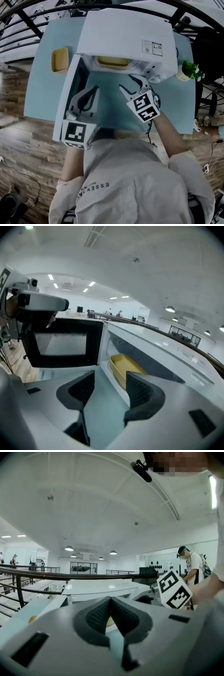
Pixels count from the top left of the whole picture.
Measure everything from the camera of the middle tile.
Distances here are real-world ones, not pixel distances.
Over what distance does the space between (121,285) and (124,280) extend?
10.01 inches

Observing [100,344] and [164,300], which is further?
[164,300]

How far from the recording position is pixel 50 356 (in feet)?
0.728

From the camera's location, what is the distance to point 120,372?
23.3 centimetres

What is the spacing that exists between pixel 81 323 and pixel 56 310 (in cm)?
13.8

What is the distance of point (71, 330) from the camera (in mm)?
224

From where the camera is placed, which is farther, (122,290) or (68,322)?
(122,290)

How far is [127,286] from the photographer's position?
97.05 inches

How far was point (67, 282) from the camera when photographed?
391.0 cm

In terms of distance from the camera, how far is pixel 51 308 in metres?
0.083

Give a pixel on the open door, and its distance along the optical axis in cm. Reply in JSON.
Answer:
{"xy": [61, 344], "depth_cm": 23.0}

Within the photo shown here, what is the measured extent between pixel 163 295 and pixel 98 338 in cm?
527.8

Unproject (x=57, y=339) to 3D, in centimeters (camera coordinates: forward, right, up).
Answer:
(21.4, -21.2, -0.6)

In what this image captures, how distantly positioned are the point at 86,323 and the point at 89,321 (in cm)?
1.5

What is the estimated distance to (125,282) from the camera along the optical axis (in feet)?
7.559

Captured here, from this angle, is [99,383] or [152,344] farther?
[99,383]

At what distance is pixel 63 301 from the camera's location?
0.092 meters

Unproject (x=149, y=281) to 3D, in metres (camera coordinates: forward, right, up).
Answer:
(2.528, 1.933, 2.913)
